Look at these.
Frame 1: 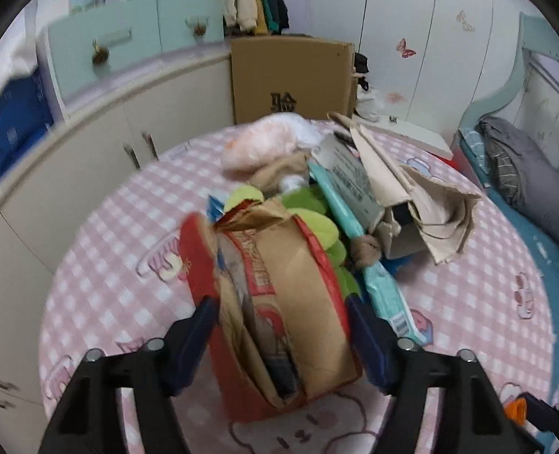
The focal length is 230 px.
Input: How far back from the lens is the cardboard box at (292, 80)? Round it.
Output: Approx. 71 centimetres.
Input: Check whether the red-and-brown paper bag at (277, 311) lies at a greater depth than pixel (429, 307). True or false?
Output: False.
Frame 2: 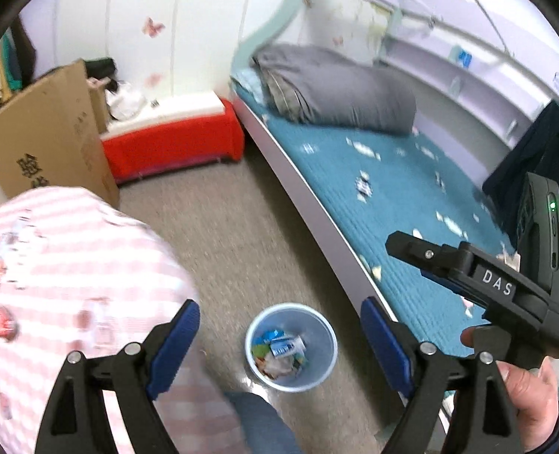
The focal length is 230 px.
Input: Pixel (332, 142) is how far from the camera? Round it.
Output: Approx. 91 centimetres.
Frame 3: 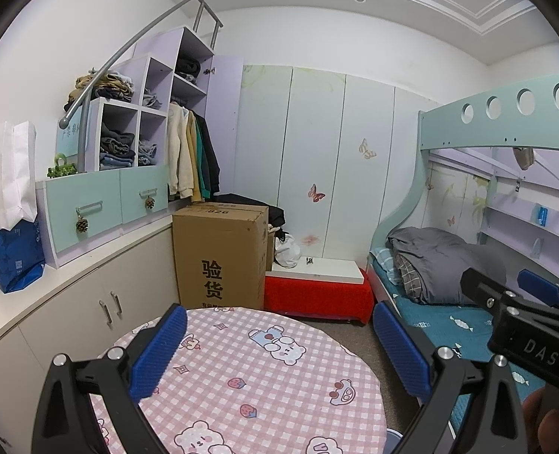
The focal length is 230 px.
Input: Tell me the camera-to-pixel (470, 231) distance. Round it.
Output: Approx. 155 centimetres.
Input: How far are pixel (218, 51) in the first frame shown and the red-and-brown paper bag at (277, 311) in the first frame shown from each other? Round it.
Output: Approx. 105 centimetres.
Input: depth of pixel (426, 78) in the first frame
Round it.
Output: Approx. 96 centimetres.
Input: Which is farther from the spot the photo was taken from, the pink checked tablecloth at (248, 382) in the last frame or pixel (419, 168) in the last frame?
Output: Pixel (419, 168) in the last frame.
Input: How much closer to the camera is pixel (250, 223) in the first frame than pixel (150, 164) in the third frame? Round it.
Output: 92 centimetres.
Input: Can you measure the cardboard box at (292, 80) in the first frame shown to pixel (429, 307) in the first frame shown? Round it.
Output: Approx. 82 centimetres.
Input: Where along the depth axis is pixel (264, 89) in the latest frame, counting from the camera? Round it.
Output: Approx. 149 centimetres.
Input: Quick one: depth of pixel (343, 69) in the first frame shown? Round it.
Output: Approx. 62 centimetres.
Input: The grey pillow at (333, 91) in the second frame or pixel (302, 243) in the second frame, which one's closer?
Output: The grey pillow at (333, 91) in the second frame.
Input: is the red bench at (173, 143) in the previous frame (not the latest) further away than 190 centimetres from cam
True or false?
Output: False.
